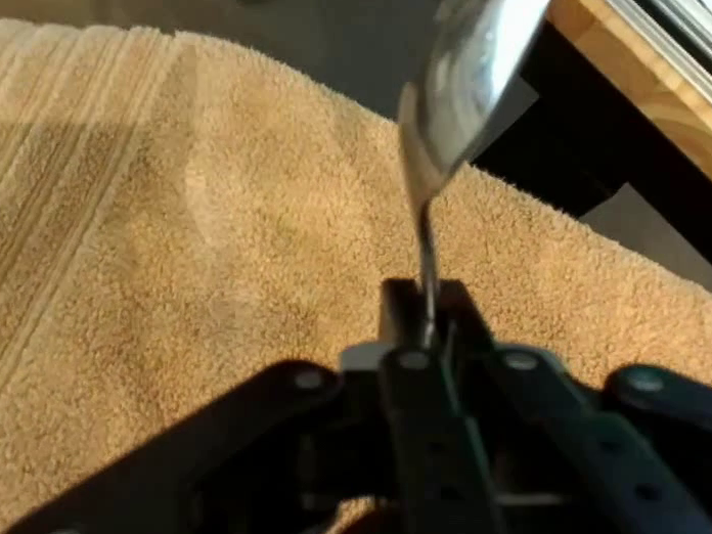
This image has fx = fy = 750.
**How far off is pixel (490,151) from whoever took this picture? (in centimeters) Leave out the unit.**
68.1

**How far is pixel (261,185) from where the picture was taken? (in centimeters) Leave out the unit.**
33.6

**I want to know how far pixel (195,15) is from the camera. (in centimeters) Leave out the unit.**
128.4

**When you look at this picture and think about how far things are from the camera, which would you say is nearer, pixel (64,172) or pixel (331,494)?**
pixel (331,494)

